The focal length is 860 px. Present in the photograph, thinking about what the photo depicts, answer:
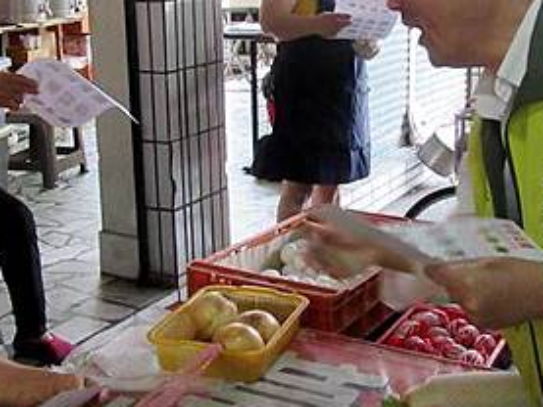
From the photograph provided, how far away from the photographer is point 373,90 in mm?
5532

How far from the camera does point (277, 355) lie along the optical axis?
1.72m

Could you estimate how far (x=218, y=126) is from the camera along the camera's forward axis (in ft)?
13.1

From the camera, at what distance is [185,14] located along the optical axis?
3689 millimetres

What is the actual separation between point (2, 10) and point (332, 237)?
616 centimetres

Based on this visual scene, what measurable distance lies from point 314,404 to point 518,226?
515 mm

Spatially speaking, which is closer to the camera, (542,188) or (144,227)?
(542,188)

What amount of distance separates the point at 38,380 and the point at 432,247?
87 cm

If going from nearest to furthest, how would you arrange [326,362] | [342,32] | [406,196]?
[326,362] < [342,32] < [406,196]

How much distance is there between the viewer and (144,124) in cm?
376

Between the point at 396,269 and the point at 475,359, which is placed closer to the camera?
the point at 396,269

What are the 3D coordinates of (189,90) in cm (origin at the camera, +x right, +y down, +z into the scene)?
(-36, -50, 379)

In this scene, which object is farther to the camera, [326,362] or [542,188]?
[326,362]

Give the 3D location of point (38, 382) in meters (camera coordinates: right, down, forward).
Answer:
(-0.44, 0.33, 1.67)

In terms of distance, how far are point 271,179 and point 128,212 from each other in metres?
0.66

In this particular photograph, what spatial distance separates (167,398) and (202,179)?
2.57 m

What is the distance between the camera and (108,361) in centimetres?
171

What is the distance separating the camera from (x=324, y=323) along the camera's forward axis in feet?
6.37

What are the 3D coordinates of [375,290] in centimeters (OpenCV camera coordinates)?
(26, 21, 214)

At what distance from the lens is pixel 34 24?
679 centimetres

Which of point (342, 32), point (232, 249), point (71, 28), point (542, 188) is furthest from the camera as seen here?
point (71, 28)

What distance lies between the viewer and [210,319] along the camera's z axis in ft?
5.77

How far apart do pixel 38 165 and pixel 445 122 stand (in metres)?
3.24
